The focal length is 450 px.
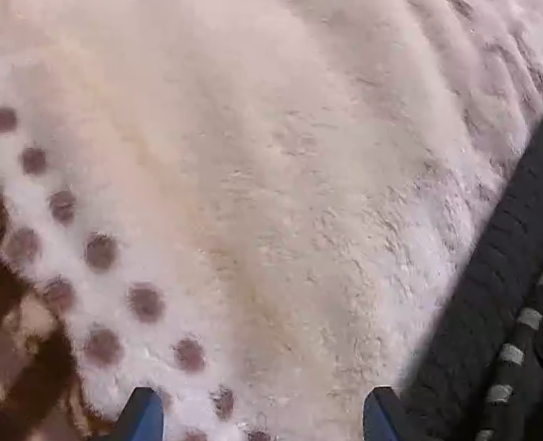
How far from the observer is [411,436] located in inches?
3.64

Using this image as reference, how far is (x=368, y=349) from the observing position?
163 millimetres

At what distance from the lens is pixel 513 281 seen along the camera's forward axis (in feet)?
0.608

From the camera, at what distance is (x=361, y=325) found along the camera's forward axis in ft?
0.535

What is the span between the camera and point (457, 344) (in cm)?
17.4

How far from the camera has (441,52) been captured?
20.5cm

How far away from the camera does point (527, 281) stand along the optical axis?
0.612 ft

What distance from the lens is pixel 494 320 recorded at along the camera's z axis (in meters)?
0.179
